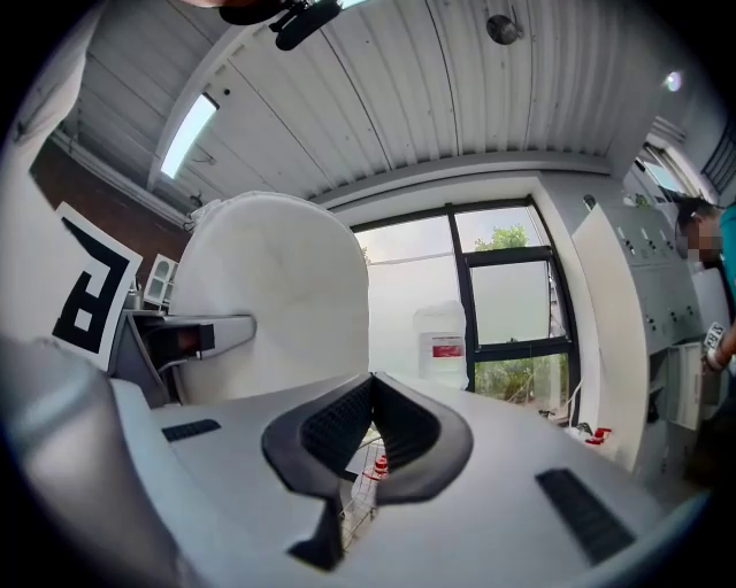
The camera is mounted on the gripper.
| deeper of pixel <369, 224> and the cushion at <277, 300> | Pixel <369, 224>. |
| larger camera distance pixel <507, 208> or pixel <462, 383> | Pixel <507, 208>. |
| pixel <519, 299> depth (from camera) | 119 cm. |
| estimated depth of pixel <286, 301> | 19 cm. |
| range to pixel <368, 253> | 196 cm. |
